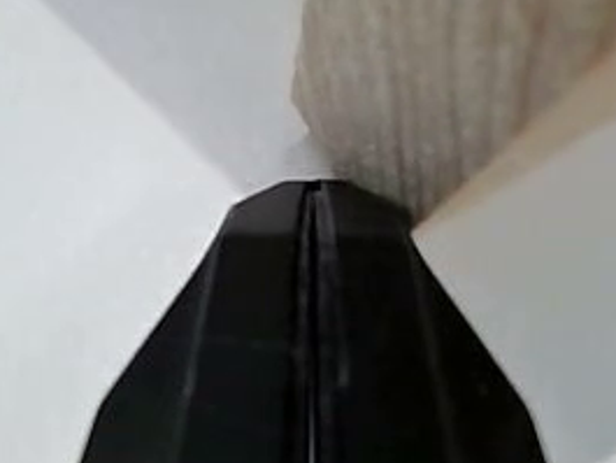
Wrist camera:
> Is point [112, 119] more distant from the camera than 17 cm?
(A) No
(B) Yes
(A) No
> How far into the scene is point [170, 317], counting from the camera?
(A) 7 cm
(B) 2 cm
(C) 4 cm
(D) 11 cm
(A) 7 cm
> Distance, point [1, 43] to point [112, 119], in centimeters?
2 cm.
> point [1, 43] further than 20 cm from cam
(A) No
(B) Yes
(A) No
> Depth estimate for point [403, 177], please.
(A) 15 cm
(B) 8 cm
(B) 8 cm
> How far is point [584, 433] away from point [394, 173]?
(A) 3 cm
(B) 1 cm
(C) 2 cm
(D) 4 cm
(D) 4 cm
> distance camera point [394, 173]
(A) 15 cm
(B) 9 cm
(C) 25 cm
(B) 9 cm
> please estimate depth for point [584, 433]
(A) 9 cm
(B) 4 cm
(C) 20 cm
(A) 9 cm
